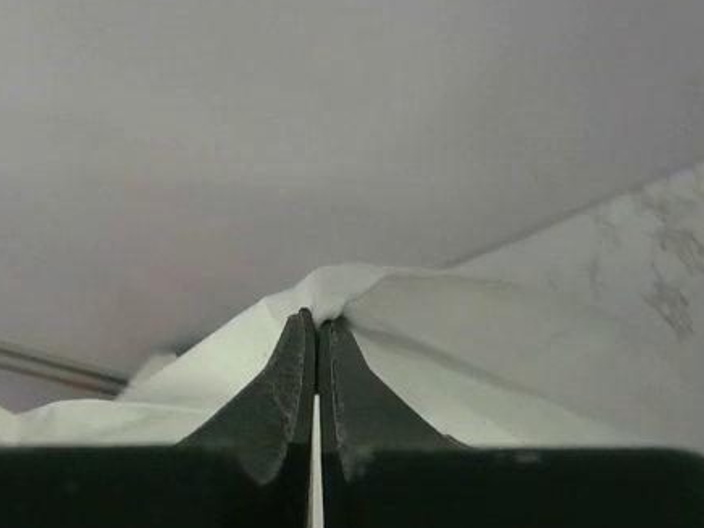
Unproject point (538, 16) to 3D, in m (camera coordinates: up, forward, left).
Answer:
(0.158, 0.400, -0.119)

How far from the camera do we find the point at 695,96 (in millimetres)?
465

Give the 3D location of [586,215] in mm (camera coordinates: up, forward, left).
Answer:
(43, 561, -206)

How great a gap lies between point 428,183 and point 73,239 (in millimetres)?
360

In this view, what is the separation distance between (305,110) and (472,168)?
156 mm

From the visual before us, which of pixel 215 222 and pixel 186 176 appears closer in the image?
pixel 186 176

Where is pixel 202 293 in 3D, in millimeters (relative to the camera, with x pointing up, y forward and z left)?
(-34, 742, 177)

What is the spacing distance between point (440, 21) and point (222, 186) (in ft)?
0.806

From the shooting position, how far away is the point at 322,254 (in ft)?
2.178

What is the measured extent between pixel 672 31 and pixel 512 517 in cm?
46.0

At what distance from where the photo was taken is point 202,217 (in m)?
0.596

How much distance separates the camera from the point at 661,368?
1.560 feet

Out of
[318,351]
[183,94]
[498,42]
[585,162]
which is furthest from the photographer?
[585,162]

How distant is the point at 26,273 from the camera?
687 mm

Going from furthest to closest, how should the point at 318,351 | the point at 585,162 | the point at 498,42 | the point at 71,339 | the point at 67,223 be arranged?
the point at 71,339 > the point at 67,223 > the point at 585,162 > the point at 498,42 > the point at 318,351

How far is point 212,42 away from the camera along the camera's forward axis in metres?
0.412

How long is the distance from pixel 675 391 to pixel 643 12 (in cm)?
26.4

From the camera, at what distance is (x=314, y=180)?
0.548m

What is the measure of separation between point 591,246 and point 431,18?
0.256m

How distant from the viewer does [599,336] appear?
0.508 meters

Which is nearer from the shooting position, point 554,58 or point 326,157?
point 554,58

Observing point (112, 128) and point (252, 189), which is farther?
point (252, 189)

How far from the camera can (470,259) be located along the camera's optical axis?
2.072ft
